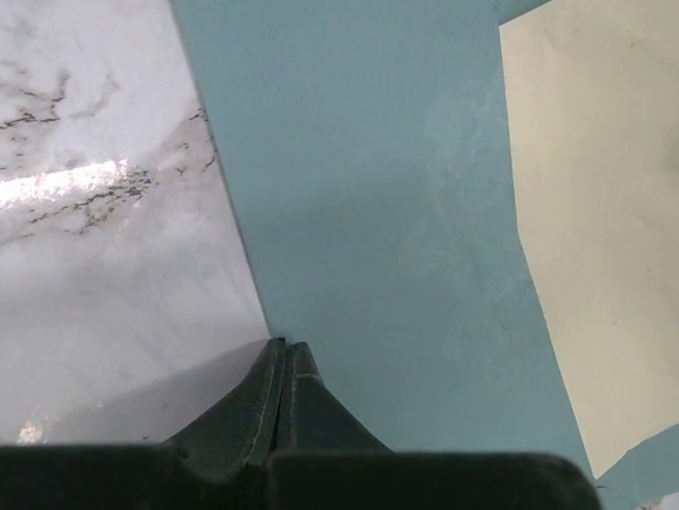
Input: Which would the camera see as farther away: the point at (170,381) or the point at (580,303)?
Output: The point at (580,303) is deeper.
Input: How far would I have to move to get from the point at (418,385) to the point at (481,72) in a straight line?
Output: It comes to 10 cm.
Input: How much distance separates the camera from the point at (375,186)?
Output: 16 cm or so.
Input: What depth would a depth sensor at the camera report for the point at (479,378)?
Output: That's 17 cm.
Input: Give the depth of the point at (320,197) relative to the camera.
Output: That's 15 cm.
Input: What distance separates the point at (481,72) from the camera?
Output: About 17 cm.
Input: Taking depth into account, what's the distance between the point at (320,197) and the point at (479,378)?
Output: Approximately 8 cm.
